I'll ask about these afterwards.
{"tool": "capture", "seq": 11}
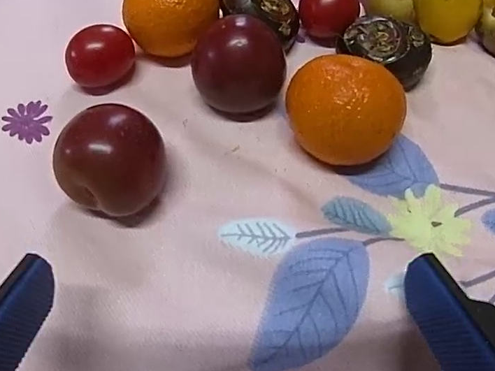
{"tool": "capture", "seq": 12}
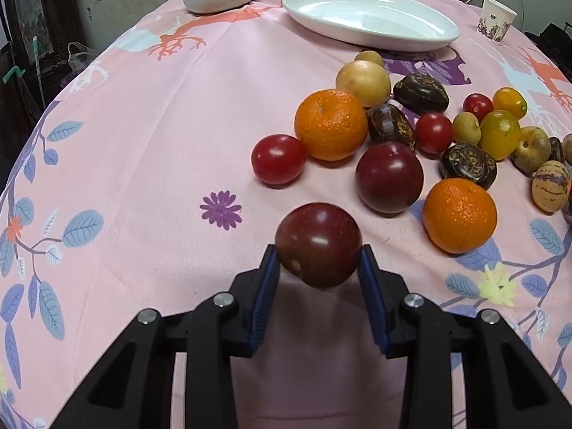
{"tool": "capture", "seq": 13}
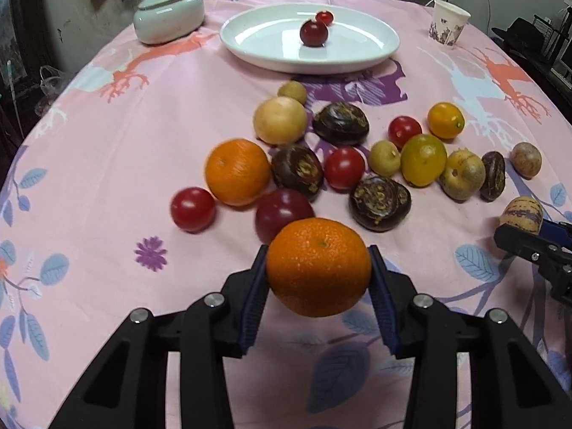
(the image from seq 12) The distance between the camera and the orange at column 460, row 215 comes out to 120 millimeters.
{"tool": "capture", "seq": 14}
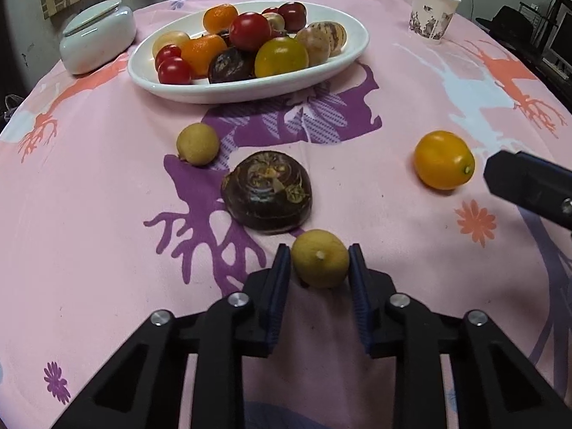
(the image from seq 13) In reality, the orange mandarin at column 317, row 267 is 43 millimeters wide.
